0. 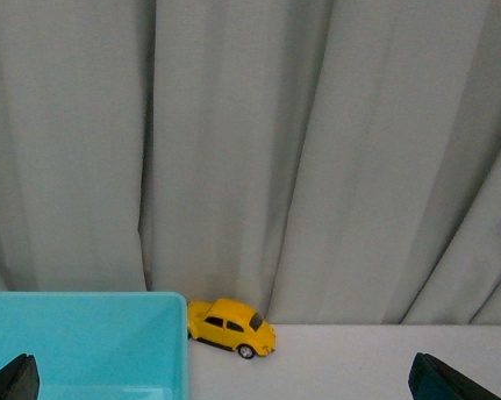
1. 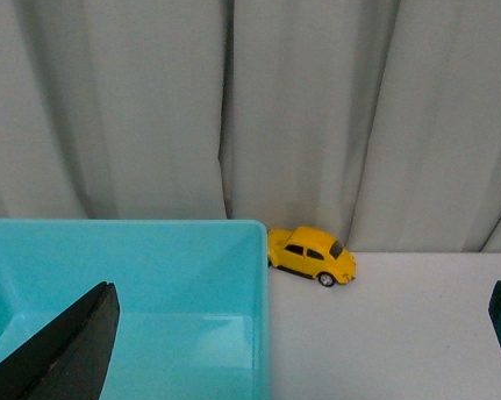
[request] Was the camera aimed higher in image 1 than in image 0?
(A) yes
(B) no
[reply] B
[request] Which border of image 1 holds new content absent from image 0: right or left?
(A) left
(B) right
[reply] A
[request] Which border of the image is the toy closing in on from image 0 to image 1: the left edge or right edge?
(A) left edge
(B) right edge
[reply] B
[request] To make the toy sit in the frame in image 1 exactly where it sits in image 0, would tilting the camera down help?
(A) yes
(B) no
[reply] B
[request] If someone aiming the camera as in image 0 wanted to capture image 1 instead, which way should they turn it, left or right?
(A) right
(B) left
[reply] B
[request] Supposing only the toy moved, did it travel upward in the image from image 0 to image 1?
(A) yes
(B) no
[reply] A
